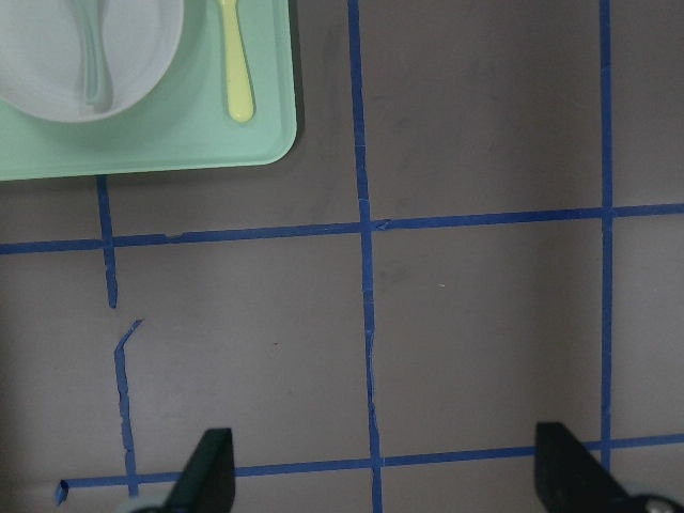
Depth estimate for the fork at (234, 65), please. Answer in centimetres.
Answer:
45.1 cm
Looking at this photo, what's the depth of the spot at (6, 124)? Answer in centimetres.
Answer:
45.1 cm
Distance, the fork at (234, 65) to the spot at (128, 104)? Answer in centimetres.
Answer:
9.9 cm
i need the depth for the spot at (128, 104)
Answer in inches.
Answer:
16.9 in
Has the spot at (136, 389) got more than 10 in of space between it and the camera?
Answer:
yes
